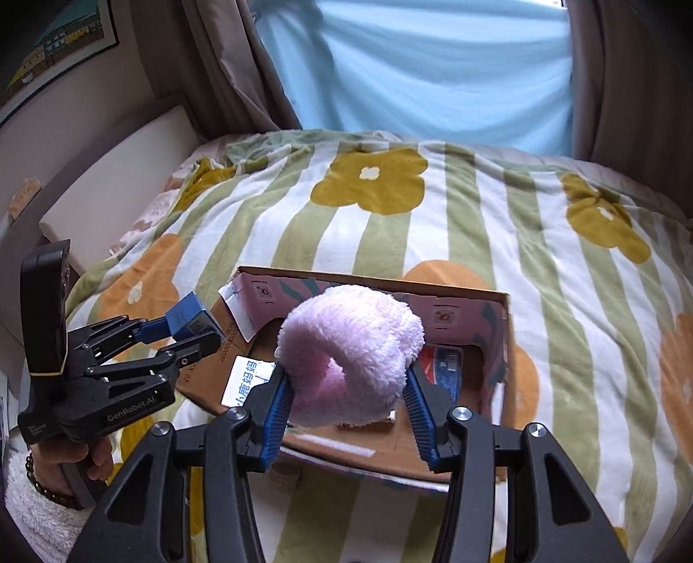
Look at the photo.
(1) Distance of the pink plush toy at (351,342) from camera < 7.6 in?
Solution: yes
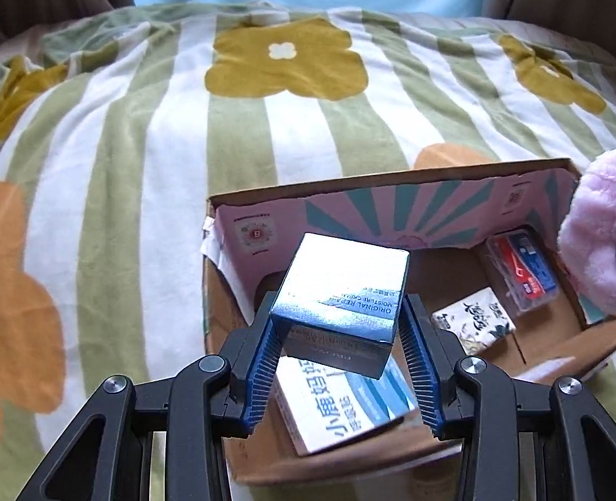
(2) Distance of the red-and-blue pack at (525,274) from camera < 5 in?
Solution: no
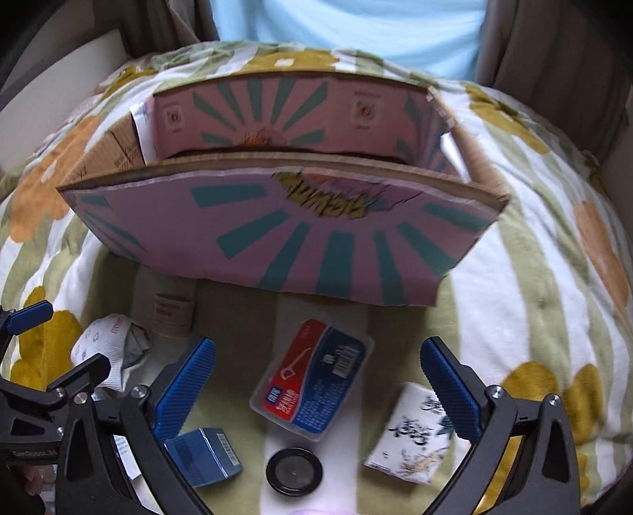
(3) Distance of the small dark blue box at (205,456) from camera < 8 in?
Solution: yes
